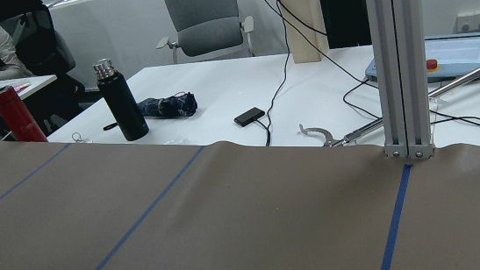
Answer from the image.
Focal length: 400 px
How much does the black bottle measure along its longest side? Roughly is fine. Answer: 0.23 m.
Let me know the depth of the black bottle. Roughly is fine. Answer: 1.07 m.
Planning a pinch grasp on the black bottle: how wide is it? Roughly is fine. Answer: 0.07 m.
